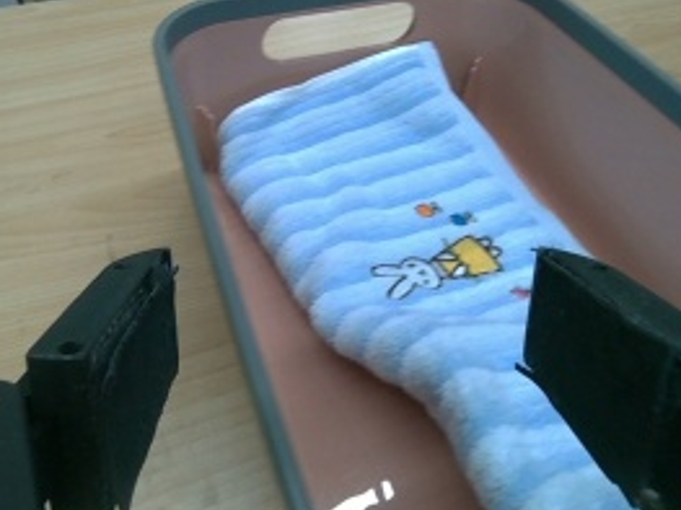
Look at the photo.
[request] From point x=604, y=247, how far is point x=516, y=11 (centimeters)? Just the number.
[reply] 12.8
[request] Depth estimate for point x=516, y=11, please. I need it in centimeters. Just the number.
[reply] 29.6
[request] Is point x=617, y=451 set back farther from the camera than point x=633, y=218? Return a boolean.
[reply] False
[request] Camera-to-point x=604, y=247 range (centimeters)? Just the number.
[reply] 28.0
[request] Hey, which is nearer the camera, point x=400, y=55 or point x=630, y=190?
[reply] point x=630, y=190
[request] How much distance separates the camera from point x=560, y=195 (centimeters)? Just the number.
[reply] 30.0
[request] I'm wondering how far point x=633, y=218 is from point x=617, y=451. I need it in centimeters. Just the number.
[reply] 20.6
